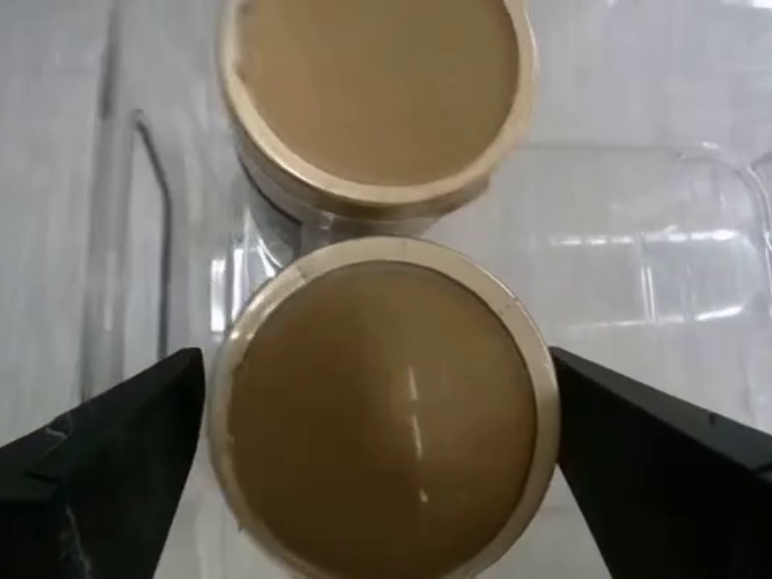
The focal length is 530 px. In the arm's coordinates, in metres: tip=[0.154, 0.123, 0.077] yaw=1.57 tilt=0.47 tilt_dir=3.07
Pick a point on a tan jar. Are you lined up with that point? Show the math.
Tan jar: at (380, 401)
Where the gripper would land: (382, 378)
Offset right in the picture ≈ -0.003 m
Offset up in the picture ≈ -0.002 m
Picture right, in the arm's axes = (cos(yaw), sin(yaw)) = (cos(1.57), sin(1.57)) = (0.001, 1.000)
Picture up, in the arm's axes = (-sin(yaw), cos(yaw)) = (-1.000, 0.001)
Move = offset right × picture right + offset up × picture up = -0.003 × (0.001, 1.000) + (-0.002) × (-1.000, 0.001) = (0.002, -0.003) m
New position = tip + move = (0.154, 0.123) + (0.002, -0.003) = (0.156, 0.120) m
Length of the move = √(0.002² + (-0.003)²) = 0.004 m
Lined up (within 0.02 m)? 0.004 < 0.02, so yes
